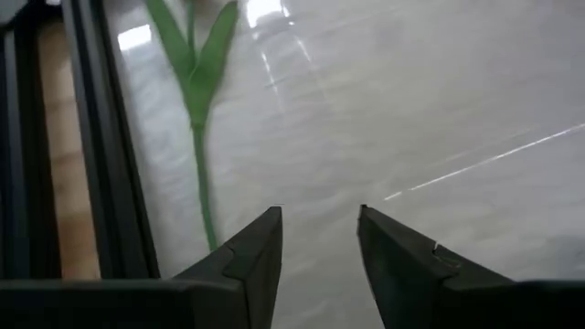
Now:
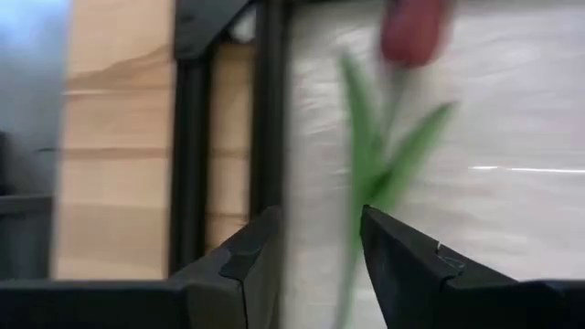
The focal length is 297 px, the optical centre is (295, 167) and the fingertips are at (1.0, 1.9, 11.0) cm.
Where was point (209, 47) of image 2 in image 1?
[21, 14]
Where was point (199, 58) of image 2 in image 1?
[10, 23]
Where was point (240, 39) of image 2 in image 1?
[53, 2]
